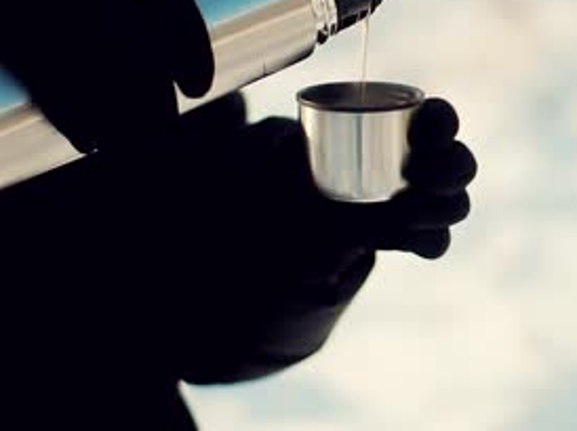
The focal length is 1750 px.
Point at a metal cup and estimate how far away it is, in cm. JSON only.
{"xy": [359, 137], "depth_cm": 85.2}
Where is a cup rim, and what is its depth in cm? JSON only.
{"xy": [340, 108], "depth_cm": 84.8}
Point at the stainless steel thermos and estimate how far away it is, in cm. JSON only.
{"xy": [243, 38], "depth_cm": 79.9}
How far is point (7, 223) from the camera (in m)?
0.878
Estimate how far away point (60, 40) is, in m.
0.719
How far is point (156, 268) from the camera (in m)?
0.932
